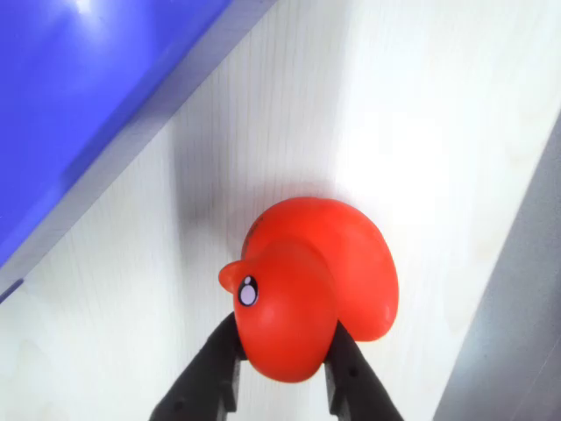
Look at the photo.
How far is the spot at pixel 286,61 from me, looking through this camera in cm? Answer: 11.6 cm
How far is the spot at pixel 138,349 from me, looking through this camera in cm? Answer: 15.0 cm
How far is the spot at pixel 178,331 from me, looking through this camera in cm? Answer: 14.9 cm
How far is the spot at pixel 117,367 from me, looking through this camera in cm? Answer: 15.2 cm
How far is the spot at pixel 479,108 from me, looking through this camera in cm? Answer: 12.5 cm
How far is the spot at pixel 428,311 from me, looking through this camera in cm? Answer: 14.9 cm
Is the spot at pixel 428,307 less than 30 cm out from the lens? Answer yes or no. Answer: yes
